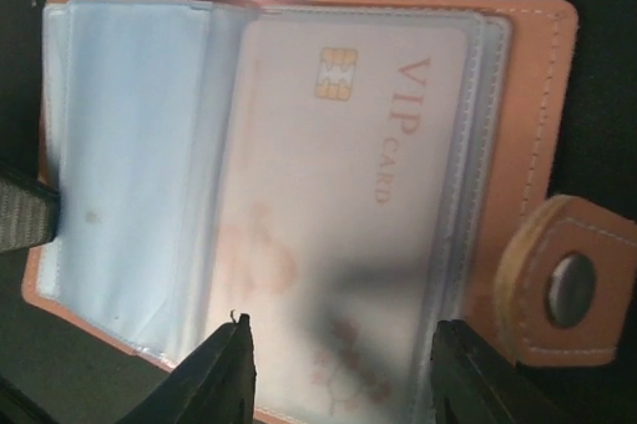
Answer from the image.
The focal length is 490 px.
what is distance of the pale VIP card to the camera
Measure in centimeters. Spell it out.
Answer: eleven centimetres
